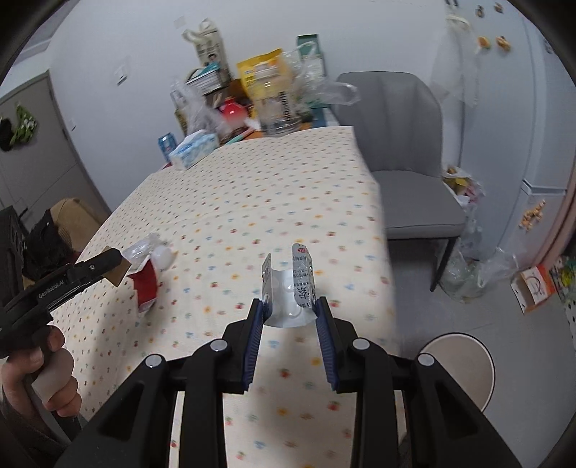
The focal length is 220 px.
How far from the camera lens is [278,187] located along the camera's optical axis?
0.35m

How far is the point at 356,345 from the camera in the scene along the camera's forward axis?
7.6 centimetres

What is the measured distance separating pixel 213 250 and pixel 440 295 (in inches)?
40.47

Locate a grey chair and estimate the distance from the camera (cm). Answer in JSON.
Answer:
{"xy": [406, 151], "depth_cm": 81.2}

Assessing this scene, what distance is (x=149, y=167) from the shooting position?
1.17m

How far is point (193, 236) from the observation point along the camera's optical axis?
1.016 ft

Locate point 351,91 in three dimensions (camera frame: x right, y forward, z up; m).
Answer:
(0.180, 0.497, 0.441)

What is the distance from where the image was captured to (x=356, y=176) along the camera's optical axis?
0.33 m

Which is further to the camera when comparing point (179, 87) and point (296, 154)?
point (179, 87)

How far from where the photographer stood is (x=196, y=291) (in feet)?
0.76

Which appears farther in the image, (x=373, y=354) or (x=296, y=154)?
(x=296, y=154)

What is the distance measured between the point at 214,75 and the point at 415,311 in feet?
4.44

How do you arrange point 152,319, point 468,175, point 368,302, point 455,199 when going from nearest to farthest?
point 368,302 < point 152,319 < point 455,199 < point 468,175

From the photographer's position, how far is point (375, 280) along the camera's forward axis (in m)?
0.19

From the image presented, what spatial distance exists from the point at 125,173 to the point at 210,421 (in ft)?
5.71

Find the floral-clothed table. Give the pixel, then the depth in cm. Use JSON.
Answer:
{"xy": [273, 201], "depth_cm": 32.5}

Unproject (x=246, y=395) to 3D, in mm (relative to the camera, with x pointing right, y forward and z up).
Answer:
(-33, 143, -117)

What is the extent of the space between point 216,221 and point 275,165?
0.18 metres

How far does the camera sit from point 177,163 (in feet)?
1.87
